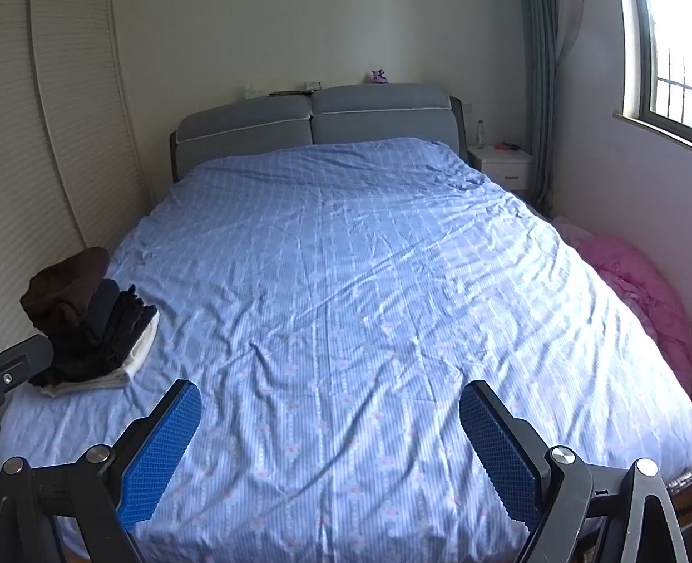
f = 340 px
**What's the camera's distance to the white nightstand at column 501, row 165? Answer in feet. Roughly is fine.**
Roughly 7 ft

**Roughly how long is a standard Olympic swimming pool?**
An Olympic swimming pool is 50 metres long.

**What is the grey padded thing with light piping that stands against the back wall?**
A headboard

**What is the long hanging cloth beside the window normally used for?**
Blocking light and giving privacy

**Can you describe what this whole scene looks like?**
A bedroom is seen from behind a pair of black gripper fingers with blue pads. A big bed with a blue striped sheet fills most of the view, with a pile of dark folded clothes on its left side. Around it are a pale slatted closet door, a small white bedside cabinet, a curtain and a bright window.

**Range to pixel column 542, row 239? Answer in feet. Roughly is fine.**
Roughly 3 ft

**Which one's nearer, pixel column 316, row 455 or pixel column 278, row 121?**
Pixel column 316, row 455

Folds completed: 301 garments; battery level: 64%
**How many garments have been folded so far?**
301 garments have been folded so far.

